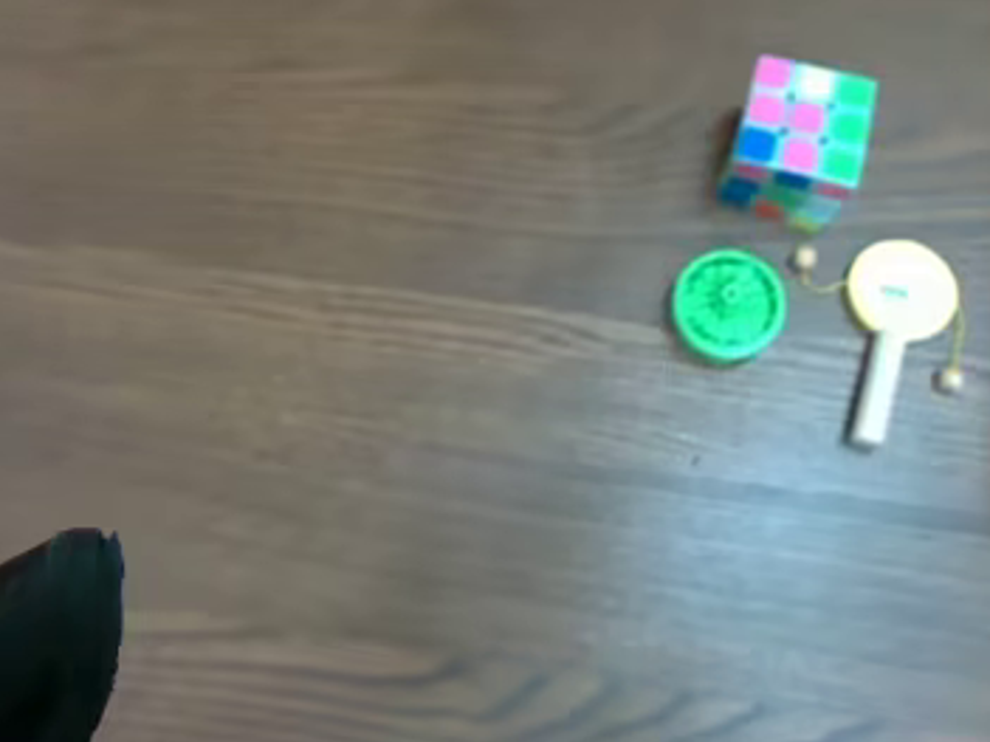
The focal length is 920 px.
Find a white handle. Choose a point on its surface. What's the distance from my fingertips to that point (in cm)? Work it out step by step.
Where the fingertips would meet: pixel (566, 580), depth ~ 9.5 cm
White handle: pixel (881, 376), depth ~ 42.1 cm
Ahead = object depth - fingertip depth = 42.1 - 9.5 = 32.6 cm
Right of the fingertips ~ 14.2 cm
Down from the fingertips ~ 2.2 cm
Straight-line distance = sqrt(ahead**2 + right**2 + down**2) = sqrt(32.6**2 + 14.2**2 + 2.2**2) = 35.6 cm
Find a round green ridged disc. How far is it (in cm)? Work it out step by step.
Position in the image: (729, 303)
Edges: (672, 306), (785, 306)
Size in pixels = 785 - 672 = 113 px
True size ~ 5.2 cm
Depth = focal length * true size / size in pixels = 920 * 5.2 / 113 = 42.3 cm
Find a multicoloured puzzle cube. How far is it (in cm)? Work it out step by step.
Position in the image: (791, 176)
Edges: (778, 218), (825, 70)
Size in pixels = sqrt((825 - 778)**2 + (218 - 70)**2) = 155 px
True size ~ 7.3 cm
Depth = focal length * true size / size in pixels = 920 * 7.3 / 155 = 43.3 cm
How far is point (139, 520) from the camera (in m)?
0.425
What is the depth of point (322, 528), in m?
0.421
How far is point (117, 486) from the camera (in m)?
0.431
